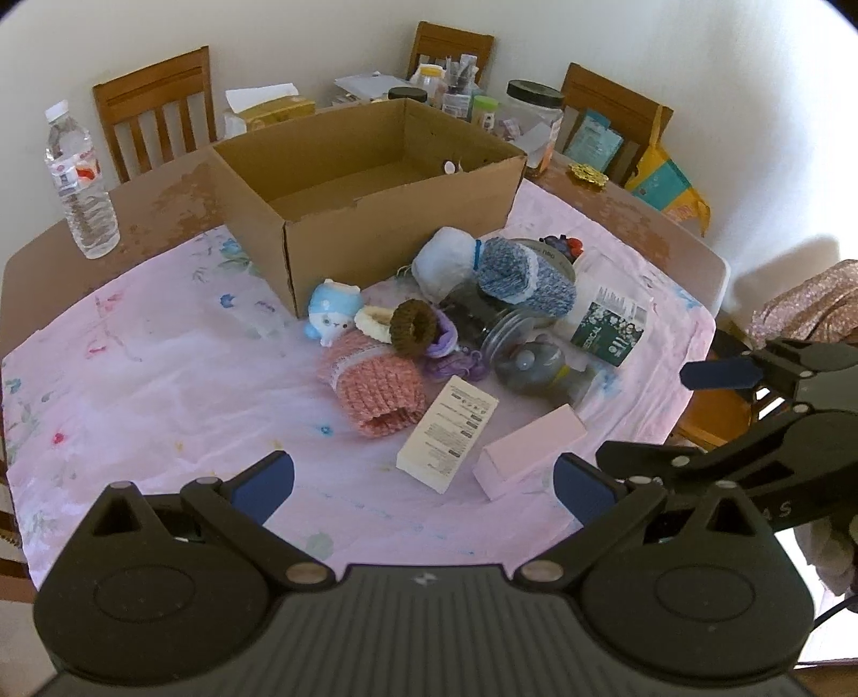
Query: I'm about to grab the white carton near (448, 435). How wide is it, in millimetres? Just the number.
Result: 41
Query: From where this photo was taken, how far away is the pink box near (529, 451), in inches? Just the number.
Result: 10.1
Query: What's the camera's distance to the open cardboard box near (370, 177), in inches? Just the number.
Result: 20.4
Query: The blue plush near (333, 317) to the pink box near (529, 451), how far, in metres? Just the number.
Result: 0.181
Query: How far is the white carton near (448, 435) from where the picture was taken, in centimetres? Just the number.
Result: 27.3
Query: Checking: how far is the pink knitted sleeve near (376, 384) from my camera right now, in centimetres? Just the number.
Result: 28.0
